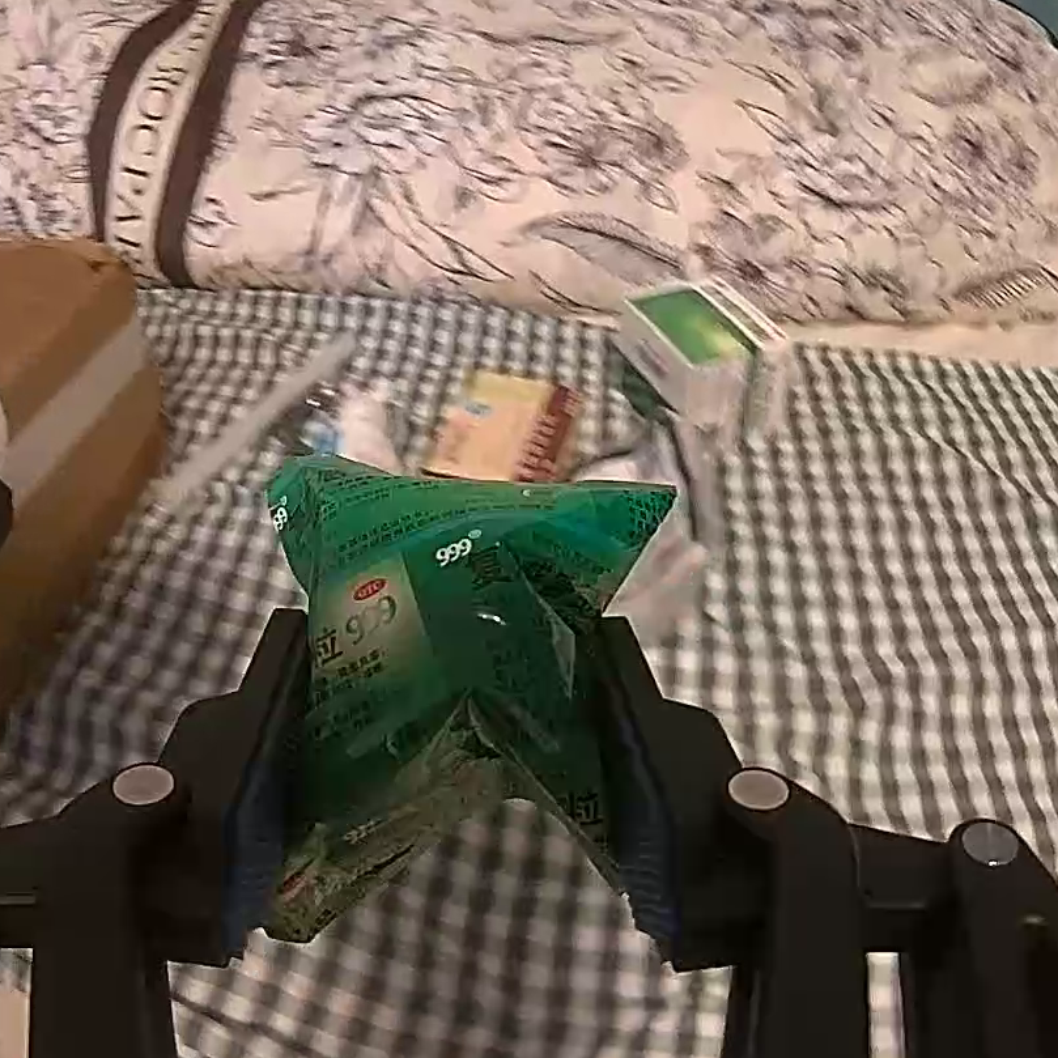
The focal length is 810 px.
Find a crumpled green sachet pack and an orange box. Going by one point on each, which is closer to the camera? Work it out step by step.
Crumpled green sachet pack: pixel (453, 595), depth ≈ 10.0 cm
Orange box: pixel (511, 425), depth ≈ 47.8 cm
Compare the depths: 10.0 < 47.8
Answer: crumpled green sachet pack
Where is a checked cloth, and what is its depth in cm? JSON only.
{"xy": [950, 569], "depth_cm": 39.8}
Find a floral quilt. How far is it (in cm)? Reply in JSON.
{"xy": [453, 98], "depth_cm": 61.1}
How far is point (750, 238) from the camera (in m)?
0.575
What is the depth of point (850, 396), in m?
0.512
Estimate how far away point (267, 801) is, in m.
0.078
